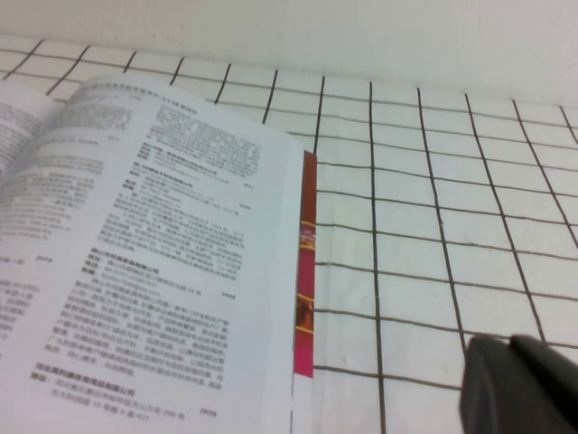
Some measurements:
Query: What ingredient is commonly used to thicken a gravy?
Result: Flour or cornstarch
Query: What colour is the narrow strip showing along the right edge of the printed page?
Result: Mostly red
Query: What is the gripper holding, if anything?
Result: Nothing that can be seen
Query: Estimate the camera's range to the book near (154, 254). Report lengths in centimetres.
Result: approx. 31.5 cm
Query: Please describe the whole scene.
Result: An open book with pages full of small printed text lies on the left side of a pale surface marked with a grid of dark lines. The rest of the gridded surface is mostly empty. A blurry dark shape, likely part of the gripper, shows in the lower right corner.
Query: How far away from the viewer does point (118, 14) sit in centimetres?
Result: approx. 53.9 cm
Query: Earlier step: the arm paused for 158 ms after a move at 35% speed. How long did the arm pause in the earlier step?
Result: The arm paused for 158 ms.
